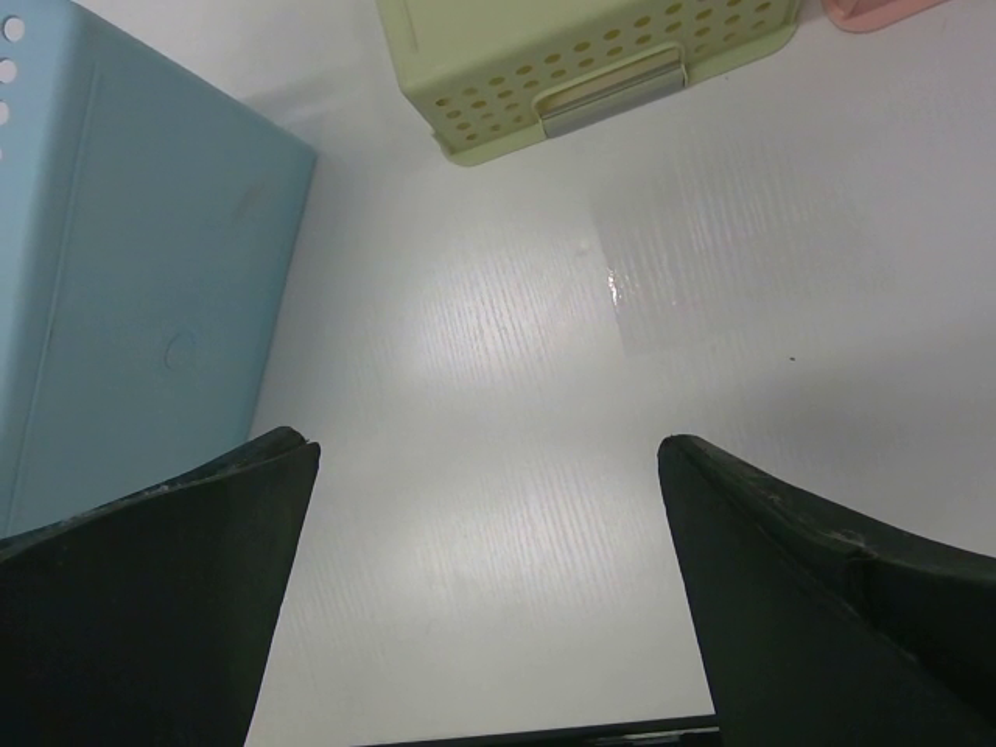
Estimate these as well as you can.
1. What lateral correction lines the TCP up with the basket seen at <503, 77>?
The horizontal offset in the image from the tool tip to the basket seen at <503, 77> is 0.6 centimetres to the right.
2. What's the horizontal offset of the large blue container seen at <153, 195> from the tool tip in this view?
The off-center distance of the large blue container from the gripper centerline is 15.1 centimetres to the left.
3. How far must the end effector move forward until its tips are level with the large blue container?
In the pointing direction, the distance still to close between the jaws and the large blue container is 15.2 centimetres.
